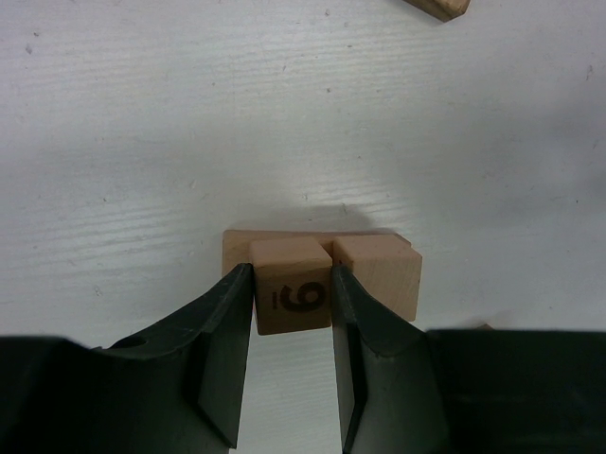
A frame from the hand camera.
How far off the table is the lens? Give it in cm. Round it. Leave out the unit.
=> 17
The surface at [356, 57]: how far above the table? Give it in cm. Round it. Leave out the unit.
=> 0
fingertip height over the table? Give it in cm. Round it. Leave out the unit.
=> 4
